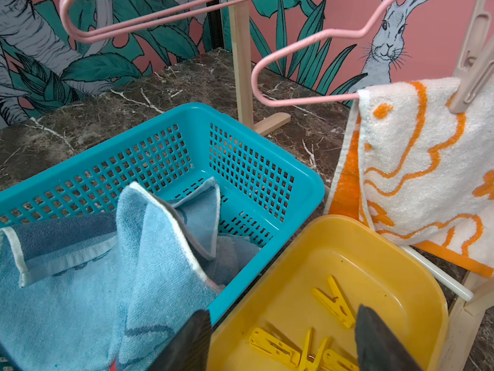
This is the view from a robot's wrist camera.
- Toward which side of the frame must the end clothespin near (480, 59) be moved to get to the yellow plastic clothespin near (261, 339)? Say left or right.
- left
- Keeping the basket near (192, 144) where it is, which way must the cream towel near (453, 184) be moved to reach it, right or left?
- left
- would the gripper's fingertips end up beyond the yellow plastic clothespin near (261, 339) after going 0.18 m forward? Answer yes or no.
- yes
- Would a robot that picked up the basket near (192, 144) and carried it to the cream towel near (453, 184) need to move it farther from the camera or closer to the camera?
- closer
- Ignoring horizontal offset, is the end clothespin near (480, 59) down or up from the basket near (192, 144) in the frame?
- up
- The basket near (192, 144) doesn't move. Which direction in the frame, up or down, does the yellow plastic clothespin near (261, 339) have to travel to reach it?
- up
- Is the end clothespin near (480, 59) closer to the camera or farther from it than the basket near (192, 144)?
- closer
